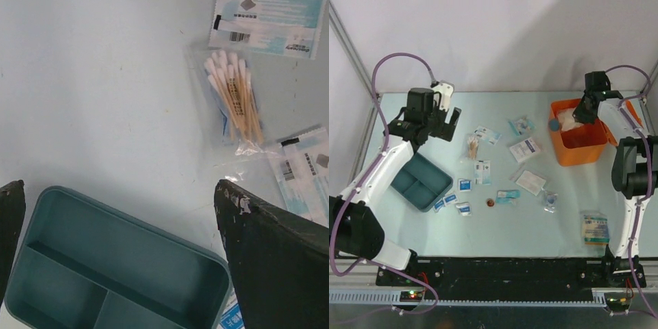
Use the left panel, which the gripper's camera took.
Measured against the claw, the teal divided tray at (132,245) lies right.
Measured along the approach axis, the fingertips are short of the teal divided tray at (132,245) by 0.065 metres.
